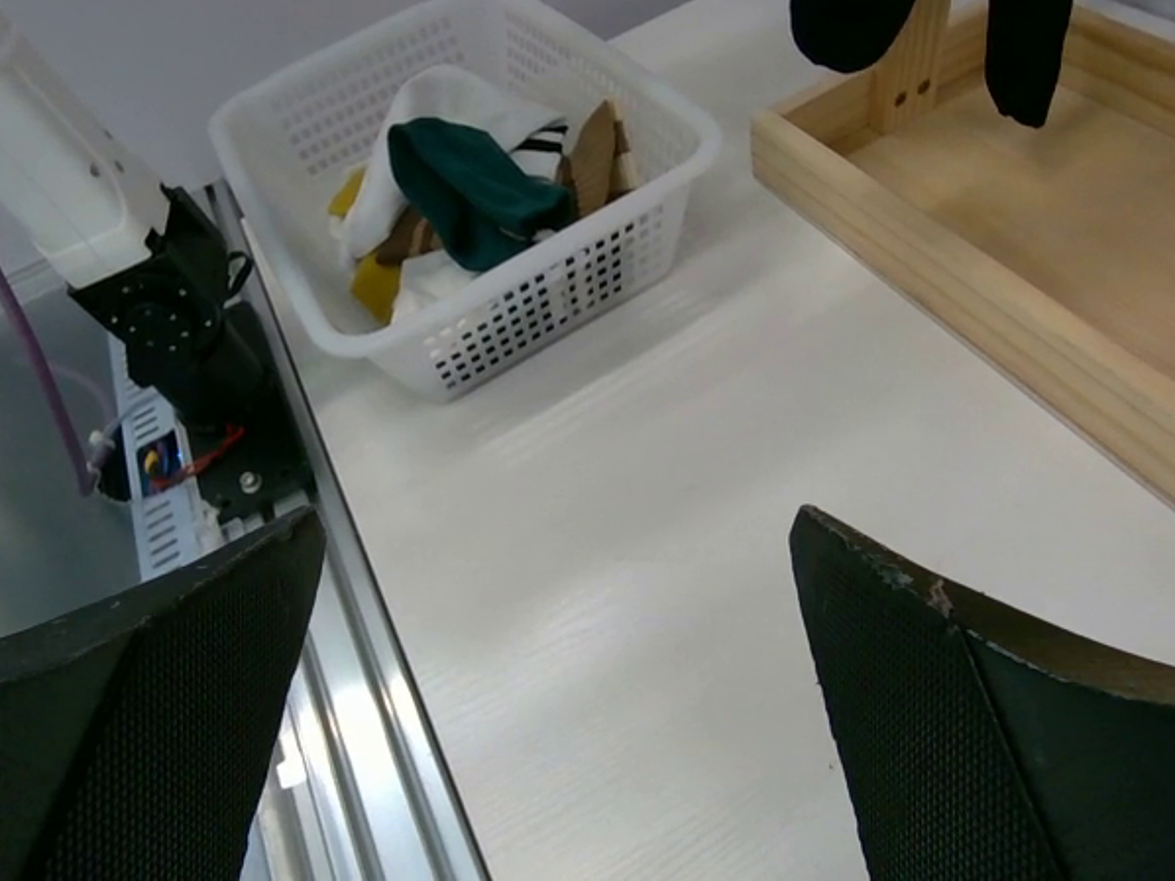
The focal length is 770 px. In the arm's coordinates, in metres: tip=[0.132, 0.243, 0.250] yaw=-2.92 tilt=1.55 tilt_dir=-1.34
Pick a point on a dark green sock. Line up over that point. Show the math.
Dark green sock: pixel (464, 183)
Going straight down, the gripper lands at: (671, 802)
Error right in the image ≈ -0.093 m
Error up in the image ≈ 0.335 m
Image right, in the arm's axes = (cos(yaw), sin(yaw)) = (cos(-2.92), sin(-2.92)) = (-0.976, -0.220)
Image up, in the arm's axes = (-sin(yaw), cos(yaw)) = (0.220, -0.976)
Move = error right * image right + error up * image up = -0.093 * (-0.976, -0.220) + 0.335 * (0.220, -0.976) = (0.164, -0.307) m
New position = tip + move = (0.132, 0.243) + (0.164, -0.307) = (0.296, -0.064) m
Distance to move = sqrt(0.164^2 + (-0.307)^2) = 0.348 m
Already lined up (within 0.02 m)? 0.348 >= 0.02, so no
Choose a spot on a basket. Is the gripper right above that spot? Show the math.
Basket: pixel (535, 292)
Going straight down, the gripper lands at: (671, 802)
Error right in the image ≈ -0.052 m
Error up in the image ≈ 0.258 m
Image right, in the arm's axes = (cos(yaw), sin(yaw)) = (cos(-2.92), sin(-2.92)) = (-0.976, -0.220)
Image up, in the arm's axes = (-sin(yaw), cos(yaw)) = (0.220, -0.976)
Move = error right * image right + error up * image up = -0.052 * (-0.976, -0.220) + 0.258 * (0.220, -0.976) = (0.108, -0.240) m
New position = tip + move = (0.132, 0.243) + (0.108, -0.240) = (0.240, 0.003) m
Distance to move = sqrt(0.108^2 + (-0.240)^2) = 0.263 m
Lined up (within 0.02 m)? 0.263 >= 0.02, so no
